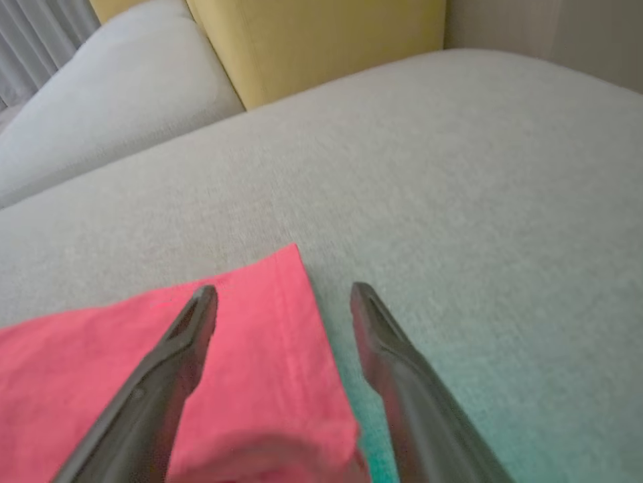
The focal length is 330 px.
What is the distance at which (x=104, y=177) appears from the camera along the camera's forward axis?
0.311m

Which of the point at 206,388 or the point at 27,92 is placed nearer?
the point at 206,388

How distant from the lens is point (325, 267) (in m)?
0.175

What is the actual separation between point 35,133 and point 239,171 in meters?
0.550

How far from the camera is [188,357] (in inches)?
3.02

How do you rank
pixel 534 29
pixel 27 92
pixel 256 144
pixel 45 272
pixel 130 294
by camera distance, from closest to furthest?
pixel 130 294 → pixel 45 272 → pixel 256 144 → pixel 534 29 → pixel 27 92

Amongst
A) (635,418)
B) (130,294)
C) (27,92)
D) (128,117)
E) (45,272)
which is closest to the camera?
(635,418)

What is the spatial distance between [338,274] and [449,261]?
5.3 cm

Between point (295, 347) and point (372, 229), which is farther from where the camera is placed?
point (372, 229)

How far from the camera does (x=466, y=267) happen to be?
16.5 centimetres

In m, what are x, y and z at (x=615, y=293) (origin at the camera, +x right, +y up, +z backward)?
(0.121, -0.022, -0.147)

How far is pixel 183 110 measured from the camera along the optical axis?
52.5 cm

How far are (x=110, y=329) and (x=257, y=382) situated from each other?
84mm

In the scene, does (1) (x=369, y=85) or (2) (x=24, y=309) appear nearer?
(2) (x=24, y=309)

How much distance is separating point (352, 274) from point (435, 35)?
1.621ft

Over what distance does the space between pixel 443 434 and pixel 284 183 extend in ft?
0.640

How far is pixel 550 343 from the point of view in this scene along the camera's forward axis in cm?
13.5

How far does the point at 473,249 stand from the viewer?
172mm

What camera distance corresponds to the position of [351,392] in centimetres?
12.8

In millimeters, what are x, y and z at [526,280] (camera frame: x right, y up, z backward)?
(90, -17, -157)

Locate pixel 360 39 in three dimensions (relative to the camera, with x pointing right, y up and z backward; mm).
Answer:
(51, 275, -478)

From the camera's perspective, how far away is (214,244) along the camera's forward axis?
19.8cm

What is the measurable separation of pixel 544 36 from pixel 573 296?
400 millimetres
